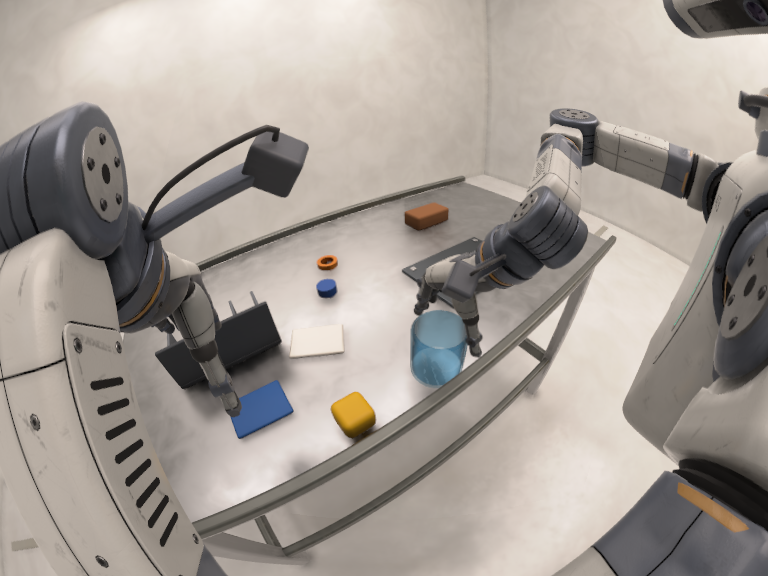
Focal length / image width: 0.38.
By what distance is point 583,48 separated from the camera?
2012 millimetres

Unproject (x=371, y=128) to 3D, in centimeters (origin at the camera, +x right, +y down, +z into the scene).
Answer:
(-13.2, -168.5, 281.1)

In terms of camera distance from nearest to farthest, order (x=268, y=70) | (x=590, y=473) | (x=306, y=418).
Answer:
(x=306, y=418) < (x=590, y=473) < (x=268, y=70)

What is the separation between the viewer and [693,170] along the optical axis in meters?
0.21

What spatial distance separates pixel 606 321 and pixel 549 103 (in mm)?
2844

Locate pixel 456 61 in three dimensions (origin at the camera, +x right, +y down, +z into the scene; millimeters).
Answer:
(915, -2858, 2887)

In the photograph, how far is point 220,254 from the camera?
0.78 metres

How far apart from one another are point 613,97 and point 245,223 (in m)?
4.15

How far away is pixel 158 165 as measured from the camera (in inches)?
70.61

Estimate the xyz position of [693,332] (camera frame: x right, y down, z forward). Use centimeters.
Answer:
(23.1, 3.3, 13.1)

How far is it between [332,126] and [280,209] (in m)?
0.97

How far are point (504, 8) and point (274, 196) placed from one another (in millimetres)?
3867

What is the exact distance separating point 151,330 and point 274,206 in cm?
232.0

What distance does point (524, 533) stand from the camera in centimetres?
76.4

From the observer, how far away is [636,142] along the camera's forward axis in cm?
26.0

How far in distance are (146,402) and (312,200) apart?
2.71 m

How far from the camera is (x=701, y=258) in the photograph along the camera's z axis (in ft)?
0.53

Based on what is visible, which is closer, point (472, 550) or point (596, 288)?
point (472, 550)

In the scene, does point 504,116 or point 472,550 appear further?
point 504,116

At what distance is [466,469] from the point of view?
1.03 metres

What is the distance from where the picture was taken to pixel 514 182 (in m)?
3.81

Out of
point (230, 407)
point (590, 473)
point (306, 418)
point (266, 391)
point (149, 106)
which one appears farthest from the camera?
point (149, 106)

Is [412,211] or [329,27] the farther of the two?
[329,27]
